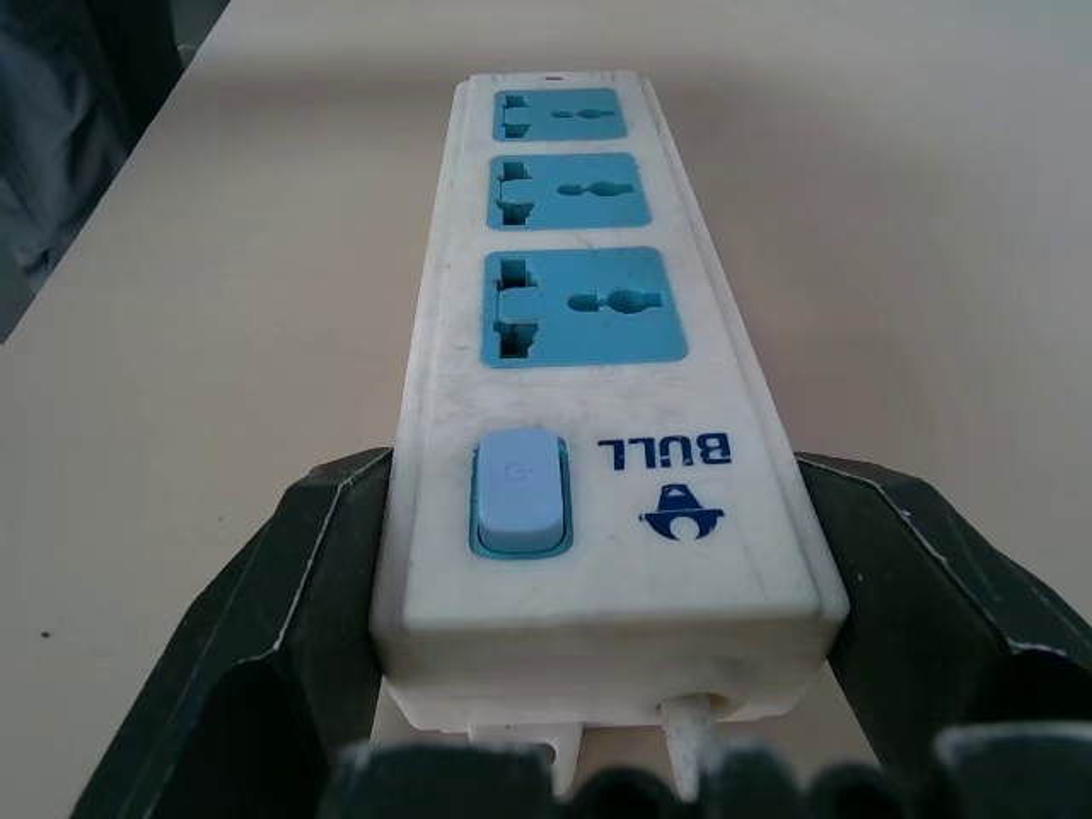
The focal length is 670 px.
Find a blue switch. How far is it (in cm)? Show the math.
Location: (521, 487)
Endpoints: (473, 493), (567, 493)
Span in the image = 567 − 473 = 94 px
True span ≈ 1.1 cm
Depth = focal length × true span / span in the image = 670 × 1.1 / 94 = 7.8 cm
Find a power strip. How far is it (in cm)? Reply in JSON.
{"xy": [604, 546], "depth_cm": 7.8}
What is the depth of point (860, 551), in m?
0.075
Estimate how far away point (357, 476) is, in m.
0.078
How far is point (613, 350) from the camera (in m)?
0.102
